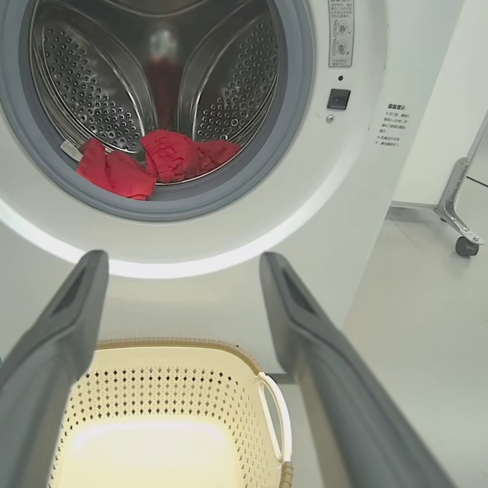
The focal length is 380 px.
- Relative position in the image: is the caster right or left of the red garment at column 112, row 170?
- right
- To head to the red garment at column 112, row 170, should the caster move down or up in the image?
- up
- depth check: moving the caster to the red garment at column 112, row 170, does it go closer to the camera or farther from it?
- closer
